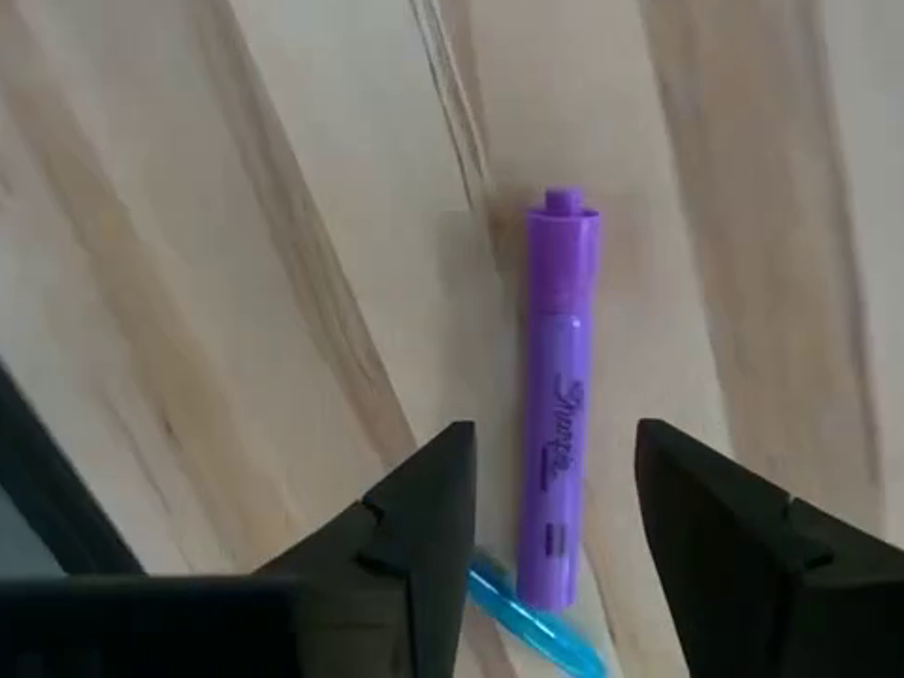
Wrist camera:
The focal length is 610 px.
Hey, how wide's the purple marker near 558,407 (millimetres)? Best guess: 17 mm.
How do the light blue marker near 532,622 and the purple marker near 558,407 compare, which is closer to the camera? The purple marker, I think.
